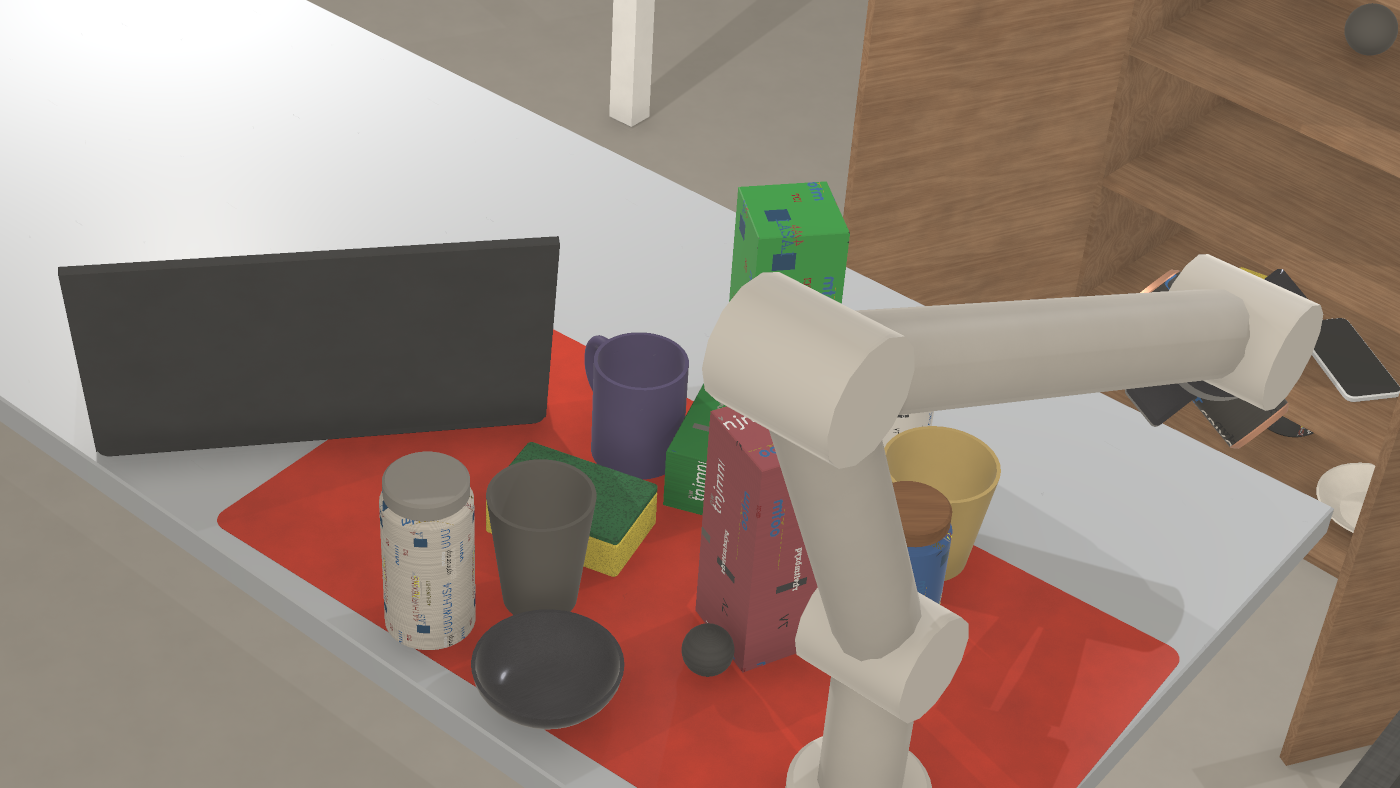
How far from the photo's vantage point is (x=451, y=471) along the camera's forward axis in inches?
57.33

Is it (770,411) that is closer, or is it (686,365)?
(770,411)

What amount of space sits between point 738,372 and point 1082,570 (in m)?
0.645

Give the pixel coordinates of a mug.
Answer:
(635, 413)

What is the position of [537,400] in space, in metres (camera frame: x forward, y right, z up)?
(1.695, -0.129, -0.005)

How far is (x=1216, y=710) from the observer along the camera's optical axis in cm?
239.0

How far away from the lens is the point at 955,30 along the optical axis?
2334 millimetres

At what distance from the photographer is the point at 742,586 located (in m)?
1.474

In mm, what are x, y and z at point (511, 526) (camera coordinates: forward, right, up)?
(1476, -131, -92)

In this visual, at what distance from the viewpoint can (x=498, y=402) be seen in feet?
5.539

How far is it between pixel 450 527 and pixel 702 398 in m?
0.297

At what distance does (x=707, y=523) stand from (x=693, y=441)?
0.139m

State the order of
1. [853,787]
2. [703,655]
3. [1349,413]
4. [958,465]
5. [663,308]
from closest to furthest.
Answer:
[853,787] < [703,655] < [958,465] < [663,308] < [1349,413]

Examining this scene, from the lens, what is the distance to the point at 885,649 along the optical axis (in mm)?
1266

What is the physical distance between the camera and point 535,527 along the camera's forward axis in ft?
5.118

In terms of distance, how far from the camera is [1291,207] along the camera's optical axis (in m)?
2.537

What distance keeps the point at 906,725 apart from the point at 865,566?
191 millimetres

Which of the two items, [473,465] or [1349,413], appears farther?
[1349,413]

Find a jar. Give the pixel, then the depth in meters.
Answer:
(428, 550), 1.448 meters
